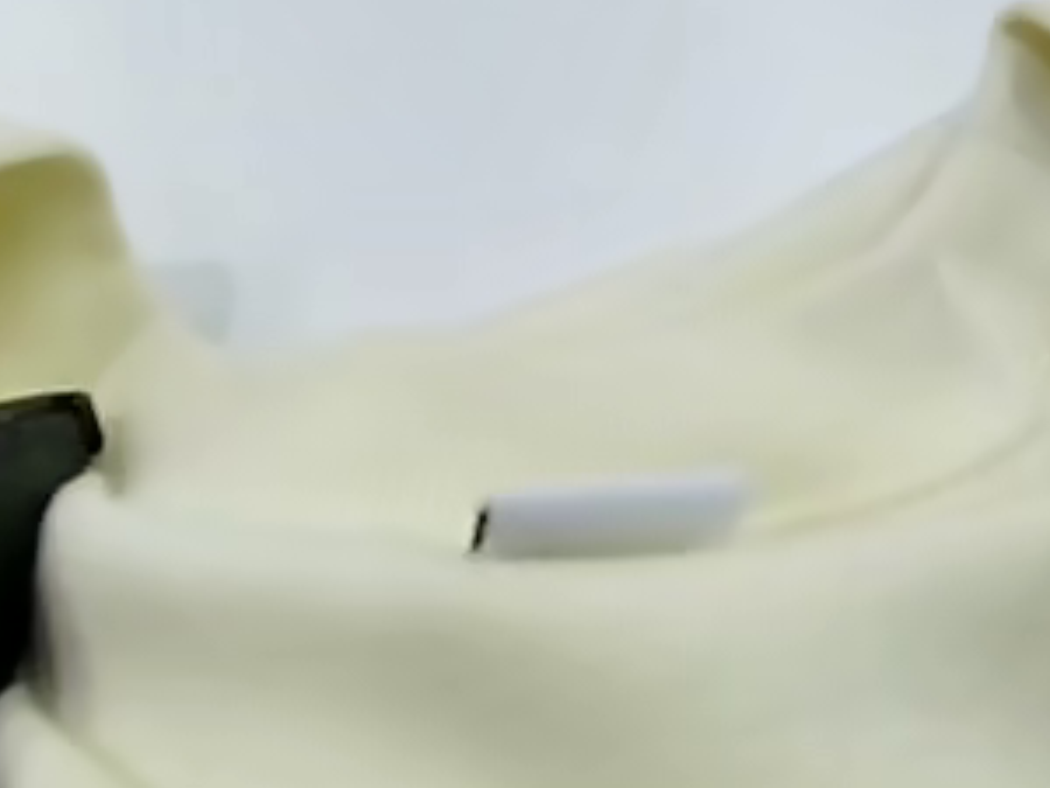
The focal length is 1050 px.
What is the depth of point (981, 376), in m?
0.093
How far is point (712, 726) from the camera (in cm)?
6.7
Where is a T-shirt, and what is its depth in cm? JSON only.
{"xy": [722, 779], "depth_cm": 6.6}
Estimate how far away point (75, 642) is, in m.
0.078
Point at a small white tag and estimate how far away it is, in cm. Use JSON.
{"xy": [607, 520], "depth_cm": 8.6}
